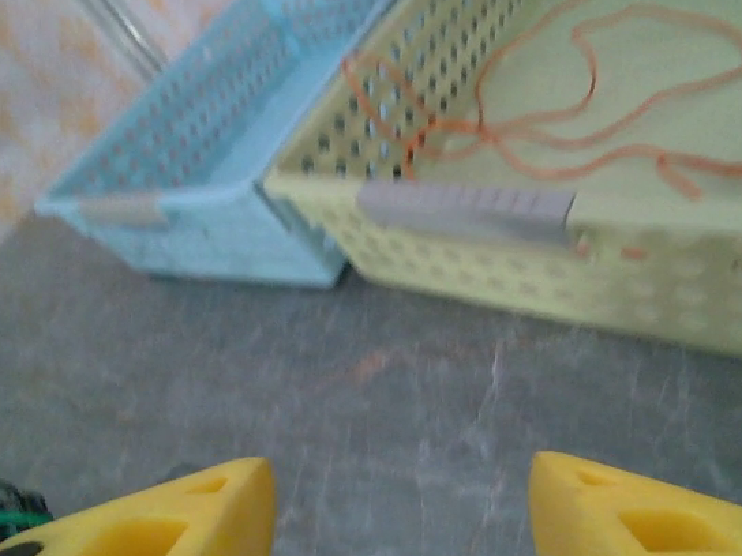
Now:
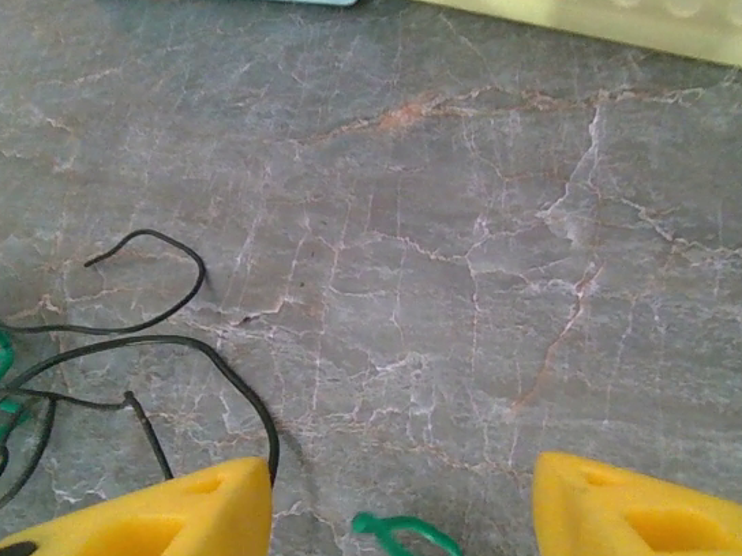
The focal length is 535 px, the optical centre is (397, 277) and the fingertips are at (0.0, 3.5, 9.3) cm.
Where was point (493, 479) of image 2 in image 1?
out of view
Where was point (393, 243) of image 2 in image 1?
[365, 463]
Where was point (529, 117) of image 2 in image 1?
[453, 363]
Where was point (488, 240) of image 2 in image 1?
[429, 456]
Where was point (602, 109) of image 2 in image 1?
[499, 355]
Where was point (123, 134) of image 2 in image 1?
[170, 386]
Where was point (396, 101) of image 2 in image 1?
[364, 354]
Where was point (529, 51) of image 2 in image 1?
[451, 315]
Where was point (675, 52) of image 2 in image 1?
[541, 315]
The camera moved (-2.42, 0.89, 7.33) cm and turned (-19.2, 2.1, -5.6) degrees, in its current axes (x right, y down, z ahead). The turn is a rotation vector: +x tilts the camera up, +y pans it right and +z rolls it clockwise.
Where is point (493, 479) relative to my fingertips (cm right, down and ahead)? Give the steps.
Match in image 1: out of view, so can't triangulate
Depth ≈ 12.4 cm
Right of the camera = (x - centre x) × depth / focal length = (493 - 397) × 12.4 / 535 = 2.2 cm
Down from the camera = (y - centre y) × depth / focal length = (479 - 277) × 12.4 / 535 = 4.7 cm
From the fingertips = (right, down, depth) - fingertips = (2.2, 4.7, 12.4) - (0.0, 3.5, 9.3) = (2.2, 1.2, 3.1) cm
If I closed now, would that point be between the fingertips? no
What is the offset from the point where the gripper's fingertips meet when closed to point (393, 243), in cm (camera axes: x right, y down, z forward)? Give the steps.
Match in image 1: (365, 463)
Lens distortion: small
Corrected for the turn = (365, 463) rotated by (19.2, -2.1, 5.6) degrees = (339, 273)
Parallax in x = 339 - 393 = -54 px
Pixels from centre = 339 - 397 = -58 px
Depth = (focal length × move right - pixels from centre × move ahead) / parallax = (535 × (-2.42) - (-58) × 7.33) / (-54) = (-1294.7 - (-425.14)) / (-54) = -869.56 / (-54) = 16.1 cm
Right of the camera = (x - centre x) × depth / focal length = (393 - 397) × 16.1 / 535 = -0.1 cm
Down from the camera = (y - centre y) × depth / focal length = (243 - 277) × 16.1 / 535 = -1.0 cm
From the fingertips = (right, down, depth) - fingertips = (-0.1, -1.0, 16.1) - (0.0, 3.5, 9.3) = (-0.1, -4.5, 6.8) cm
If I closed now, would that point be between the fingertips? no
